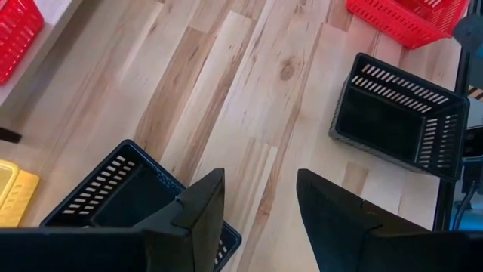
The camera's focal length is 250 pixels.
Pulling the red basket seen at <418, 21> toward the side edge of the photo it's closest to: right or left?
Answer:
right
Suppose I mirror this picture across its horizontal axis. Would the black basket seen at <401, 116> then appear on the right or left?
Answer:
right
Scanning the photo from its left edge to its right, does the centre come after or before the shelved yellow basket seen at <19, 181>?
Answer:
after
